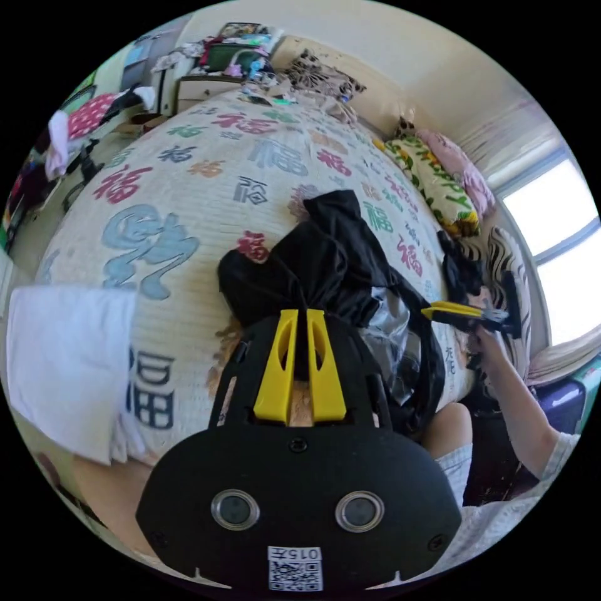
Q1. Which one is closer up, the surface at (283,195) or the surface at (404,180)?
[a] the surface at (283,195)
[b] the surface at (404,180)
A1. a

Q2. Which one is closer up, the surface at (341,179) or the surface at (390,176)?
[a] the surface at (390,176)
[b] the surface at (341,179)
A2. b

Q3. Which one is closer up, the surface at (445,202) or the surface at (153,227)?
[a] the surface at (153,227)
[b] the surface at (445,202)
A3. a

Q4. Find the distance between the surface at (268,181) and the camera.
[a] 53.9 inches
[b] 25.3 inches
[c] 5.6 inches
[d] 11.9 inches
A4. d

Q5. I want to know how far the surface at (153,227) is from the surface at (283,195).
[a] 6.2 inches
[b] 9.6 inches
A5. b

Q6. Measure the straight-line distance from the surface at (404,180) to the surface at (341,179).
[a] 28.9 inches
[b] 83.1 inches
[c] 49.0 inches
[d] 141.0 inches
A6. a

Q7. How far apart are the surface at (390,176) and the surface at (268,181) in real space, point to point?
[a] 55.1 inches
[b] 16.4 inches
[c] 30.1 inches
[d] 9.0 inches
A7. c

